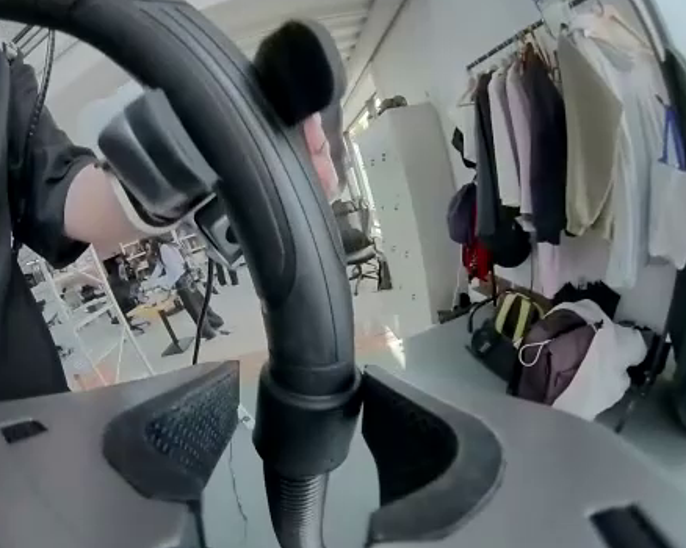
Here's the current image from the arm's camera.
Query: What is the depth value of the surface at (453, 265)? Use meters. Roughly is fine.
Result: approximately 2.08 m
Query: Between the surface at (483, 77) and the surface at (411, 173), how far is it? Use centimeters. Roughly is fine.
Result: approximately 94 cm
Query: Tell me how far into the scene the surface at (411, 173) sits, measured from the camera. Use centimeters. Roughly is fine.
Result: approximately 177 cm
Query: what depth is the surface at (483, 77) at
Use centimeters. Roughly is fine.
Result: approximately 86 cm
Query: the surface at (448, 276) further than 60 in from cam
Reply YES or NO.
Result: YES
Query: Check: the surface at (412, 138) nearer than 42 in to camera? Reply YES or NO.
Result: NO
